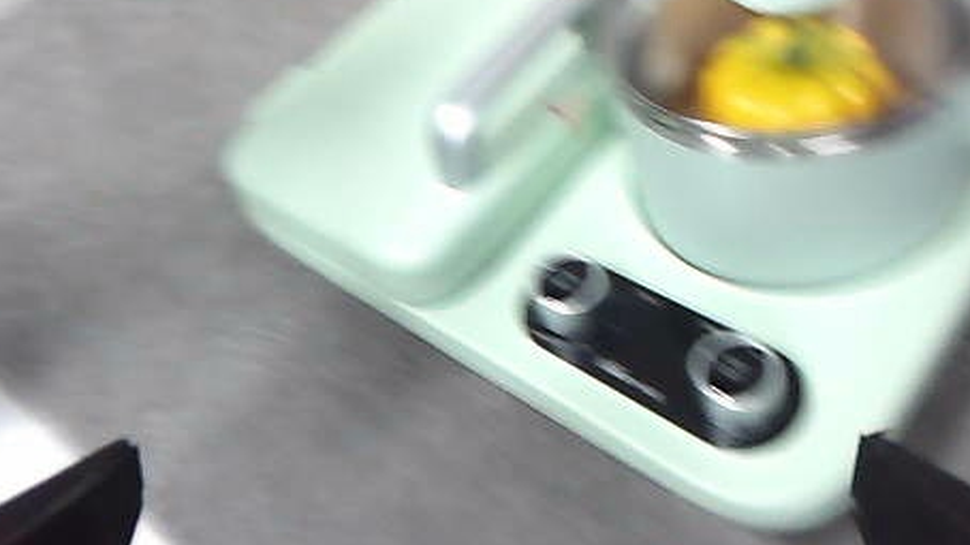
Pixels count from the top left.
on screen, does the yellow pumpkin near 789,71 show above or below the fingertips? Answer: above
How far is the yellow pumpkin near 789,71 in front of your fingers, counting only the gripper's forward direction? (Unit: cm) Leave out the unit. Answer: 32.0
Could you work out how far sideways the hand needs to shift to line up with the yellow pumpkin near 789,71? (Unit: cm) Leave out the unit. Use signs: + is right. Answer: 13.0
